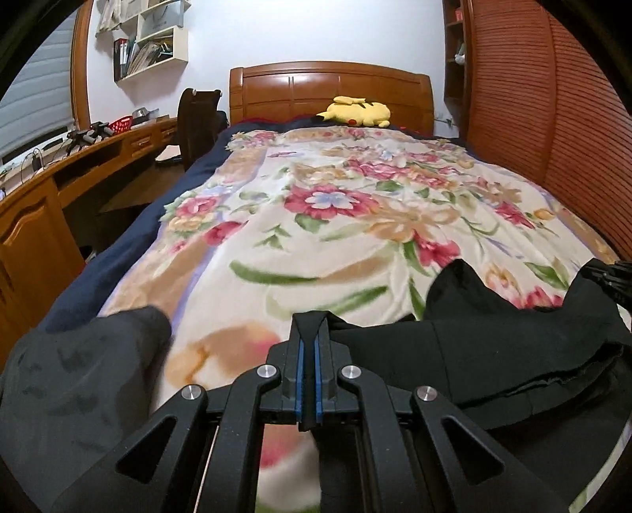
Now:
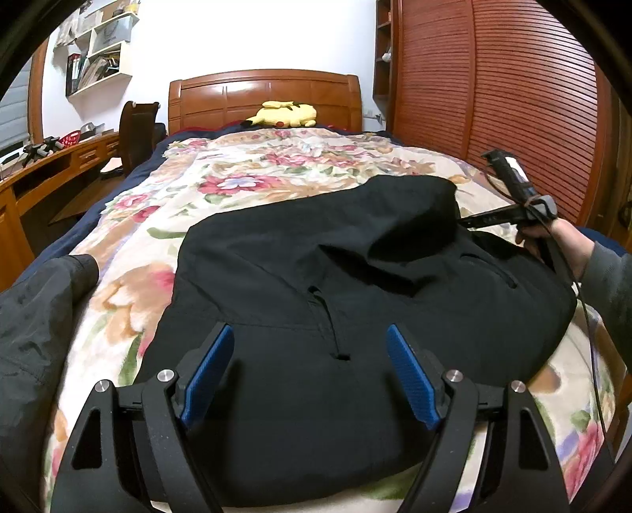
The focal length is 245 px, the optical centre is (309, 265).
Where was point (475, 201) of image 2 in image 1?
[560, 245]
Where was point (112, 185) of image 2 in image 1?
[169, 176]
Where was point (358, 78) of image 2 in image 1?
[430, 79]
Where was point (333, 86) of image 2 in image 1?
[404, 84]
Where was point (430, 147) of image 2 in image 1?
[507, 164]
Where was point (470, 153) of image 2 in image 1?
[548, 178]
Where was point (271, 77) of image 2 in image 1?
[339, 70]
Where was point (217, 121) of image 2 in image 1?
[283, 113]
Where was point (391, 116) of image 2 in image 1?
[465, 123]
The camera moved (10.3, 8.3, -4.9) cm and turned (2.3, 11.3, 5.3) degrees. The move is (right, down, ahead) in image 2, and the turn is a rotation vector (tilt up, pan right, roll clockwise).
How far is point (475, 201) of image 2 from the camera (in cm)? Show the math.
Match in image 1: (560, 245)
Lens distortion: too large to triangulate
Depth by eye ≈ 52.9 cm
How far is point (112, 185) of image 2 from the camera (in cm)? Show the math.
Match in image 1: (169, 176)
Lens distortion: too large to triangulate
Depth by eye ≈ 83.4 cm
